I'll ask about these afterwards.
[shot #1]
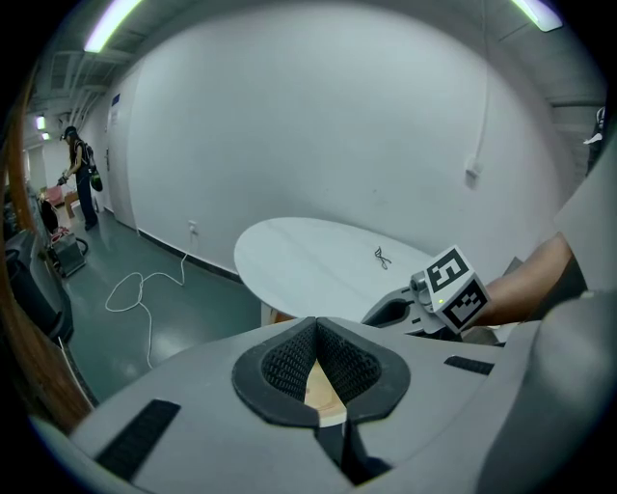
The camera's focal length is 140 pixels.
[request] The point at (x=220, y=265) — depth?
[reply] 115.1 cm
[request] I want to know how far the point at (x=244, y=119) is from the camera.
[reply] 63.5 cm
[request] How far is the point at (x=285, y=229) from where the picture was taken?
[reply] 55.3 cm
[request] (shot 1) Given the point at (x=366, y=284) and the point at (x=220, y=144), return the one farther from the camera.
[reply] the point at (x=220, y=144)
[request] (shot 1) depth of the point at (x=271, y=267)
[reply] 35.4 cm
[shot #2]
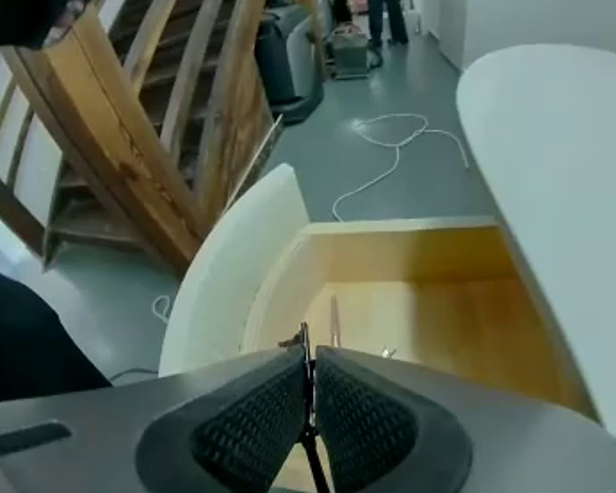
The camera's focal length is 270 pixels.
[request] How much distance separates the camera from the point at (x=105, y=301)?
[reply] 108.6 cm
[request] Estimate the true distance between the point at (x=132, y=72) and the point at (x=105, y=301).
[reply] 103.3 cm
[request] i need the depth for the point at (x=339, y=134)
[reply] 156.4 cm
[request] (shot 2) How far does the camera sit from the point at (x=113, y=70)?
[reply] 41.1 cm
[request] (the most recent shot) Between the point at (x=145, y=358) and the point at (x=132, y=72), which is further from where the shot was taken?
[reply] the point at (x=145, y=358)
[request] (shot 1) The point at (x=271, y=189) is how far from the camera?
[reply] 79.8 cm
